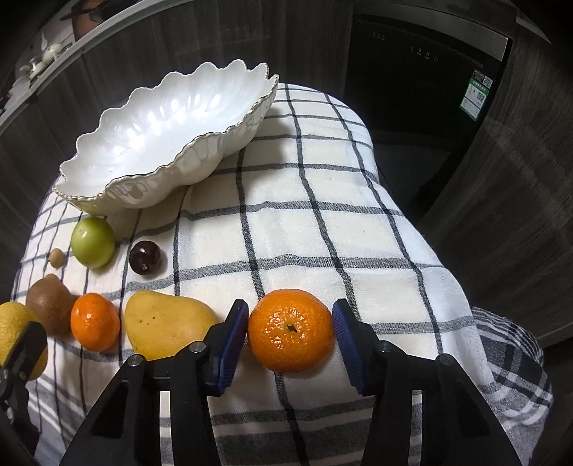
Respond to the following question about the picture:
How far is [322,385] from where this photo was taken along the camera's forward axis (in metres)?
0.114

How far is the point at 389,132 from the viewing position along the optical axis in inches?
24.53

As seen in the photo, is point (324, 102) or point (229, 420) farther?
point (324, 102)

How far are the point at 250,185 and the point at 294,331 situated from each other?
0.461ft

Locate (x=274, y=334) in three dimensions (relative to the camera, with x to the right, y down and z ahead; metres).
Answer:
(-0.007, 0.041, 0.097)

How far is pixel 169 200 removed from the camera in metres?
0.186

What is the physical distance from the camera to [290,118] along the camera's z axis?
0.251 m

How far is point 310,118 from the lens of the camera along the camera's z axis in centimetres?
25.2

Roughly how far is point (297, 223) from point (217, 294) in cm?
8.0

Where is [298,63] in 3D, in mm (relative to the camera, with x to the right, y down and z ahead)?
(31, -662, 594)

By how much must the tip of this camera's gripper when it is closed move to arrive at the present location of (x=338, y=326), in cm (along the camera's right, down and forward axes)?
(2.2, 0.2, -2.8)

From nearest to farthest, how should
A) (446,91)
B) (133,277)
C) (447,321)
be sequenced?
1. (447,321)
2. (133,277)
3. (446,91)

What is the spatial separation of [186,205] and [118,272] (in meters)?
0.089

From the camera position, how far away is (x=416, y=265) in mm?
151

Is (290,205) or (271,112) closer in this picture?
(290,205)

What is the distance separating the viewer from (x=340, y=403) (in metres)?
0.107

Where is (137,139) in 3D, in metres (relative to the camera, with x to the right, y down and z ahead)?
(-0.228, -0.160, 0.243)

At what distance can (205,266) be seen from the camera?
0.510 ft

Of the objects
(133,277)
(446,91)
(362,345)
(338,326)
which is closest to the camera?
(362,345)

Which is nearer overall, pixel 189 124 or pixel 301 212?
pixel 301 212

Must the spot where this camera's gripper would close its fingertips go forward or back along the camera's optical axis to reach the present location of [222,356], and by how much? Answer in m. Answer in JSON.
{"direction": "back", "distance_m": 0.059}

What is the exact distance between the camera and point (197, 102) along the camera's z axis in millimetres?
264

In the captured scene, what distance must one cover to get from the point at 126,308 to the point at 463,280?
1.577 ft

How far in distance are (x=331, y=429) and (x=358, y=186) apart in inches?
7.66

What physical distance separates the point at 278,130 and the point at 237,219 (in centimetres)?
13.6

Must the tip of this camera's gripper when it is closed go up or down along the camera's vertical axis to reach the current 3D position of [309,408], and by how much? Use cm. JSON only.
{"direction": "down", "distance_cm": 6.0}

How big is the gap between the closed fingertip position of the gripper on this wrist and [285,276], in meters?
0.027
